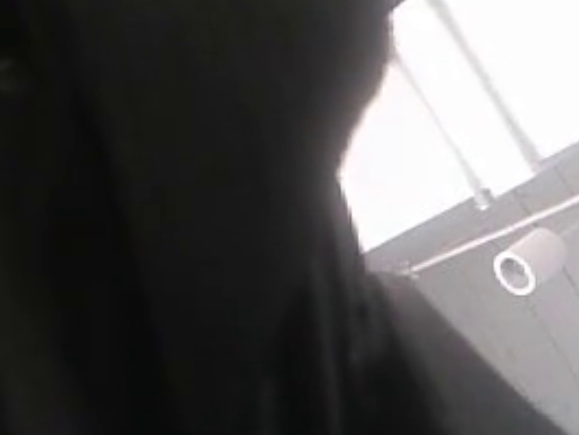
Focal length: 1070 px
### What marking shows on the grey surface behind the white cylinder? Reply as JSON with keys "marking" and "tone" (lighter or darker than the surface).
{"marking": "thin straight lines", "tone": "darker"}

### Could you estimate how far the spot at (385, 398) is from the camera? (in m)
0.10 m

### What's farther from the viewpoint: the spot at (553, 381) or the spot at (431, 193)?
the spot at (553, 381)

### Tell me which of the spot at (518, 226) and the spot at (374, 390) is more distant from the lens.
the spot at (518, 226)

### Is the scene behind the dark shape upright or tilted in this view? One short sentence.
It looks tilted.

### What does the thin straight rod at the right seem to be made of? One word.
Metal

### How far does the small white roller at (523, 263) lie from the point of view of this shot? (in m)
2.75 m

